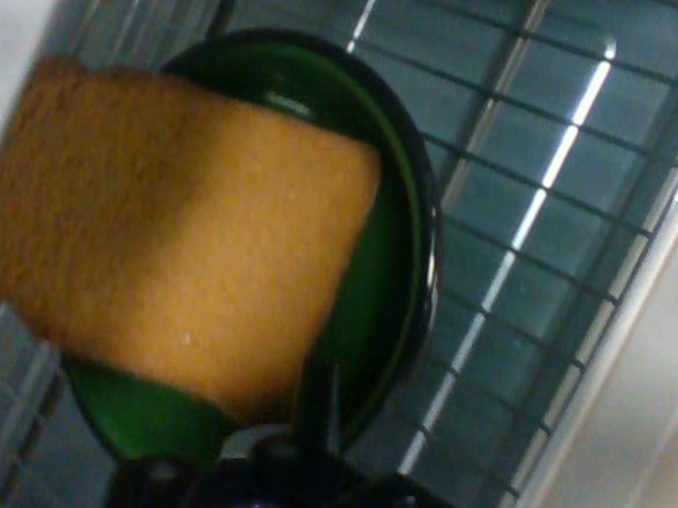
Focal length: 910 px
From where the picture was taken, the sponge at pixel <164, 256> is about 0.311 meters away.
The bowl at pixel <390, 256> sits 0.309 meters from the camera.
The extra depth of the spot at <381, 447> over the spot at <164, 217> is 0.055 meters.
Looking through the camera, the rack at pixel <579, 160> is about 0.333 meters away.
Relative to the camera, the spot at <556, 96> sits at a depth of 0.341 meters.
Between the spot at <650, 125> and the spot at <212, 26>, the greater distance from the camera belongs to the spot at <212, 26>.
